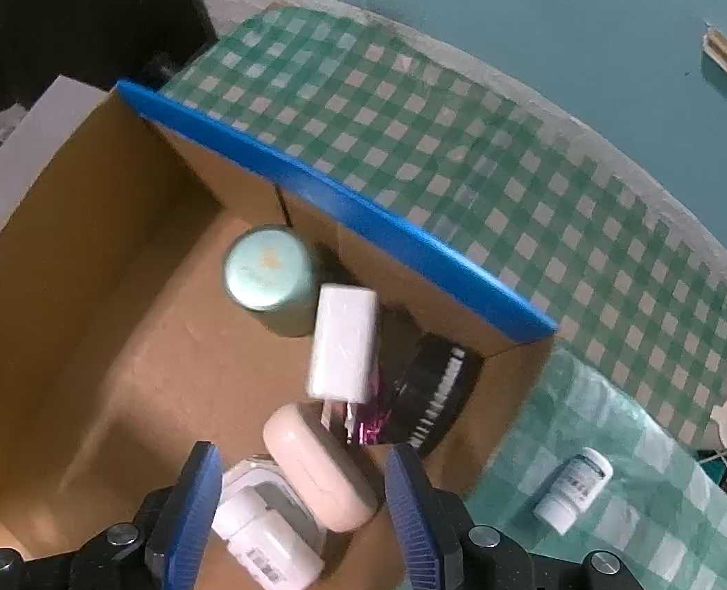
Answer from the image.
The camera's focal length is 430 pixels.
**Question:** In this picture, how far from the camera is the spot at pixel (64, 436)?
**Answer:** Approximately 8.7 inches

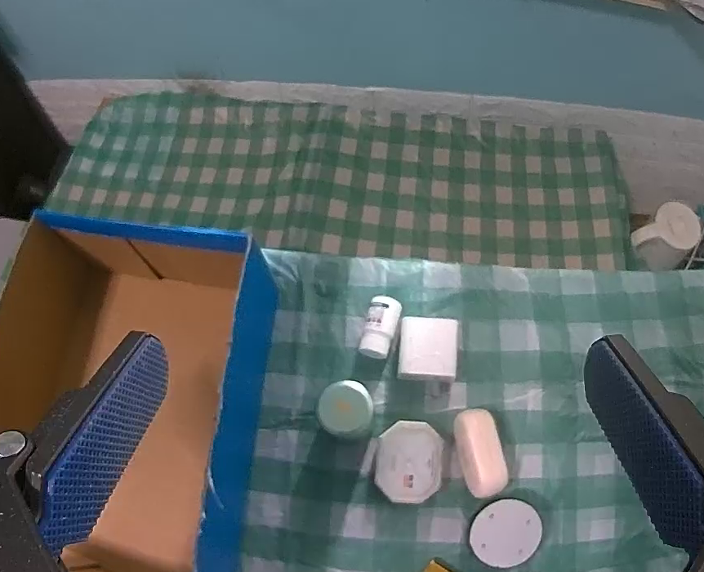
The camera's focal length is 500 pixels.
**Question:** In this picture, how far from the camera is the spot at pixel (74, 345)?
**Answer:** Approximately 17.9 inches

